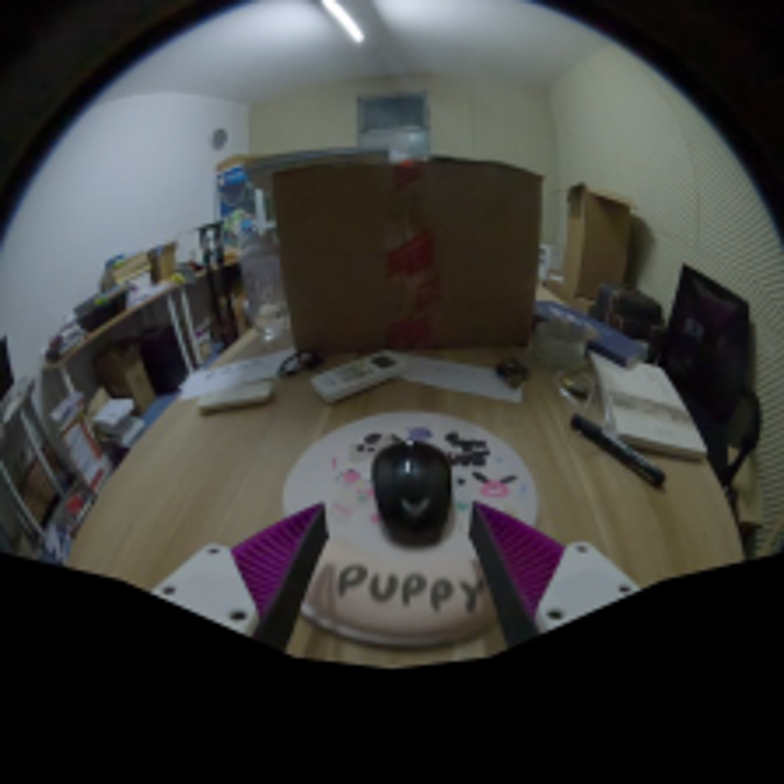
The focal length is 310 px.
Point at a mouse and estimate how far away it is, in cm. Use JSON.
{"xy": [411, 481], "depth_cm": 22.7}
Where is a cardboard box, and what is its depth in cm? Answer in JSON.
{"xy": [439, 250], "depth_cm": 42.1}
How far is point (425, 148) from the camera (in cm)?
276.0
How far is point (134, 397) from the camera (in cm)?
147.3
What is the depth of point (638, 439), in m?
0.27
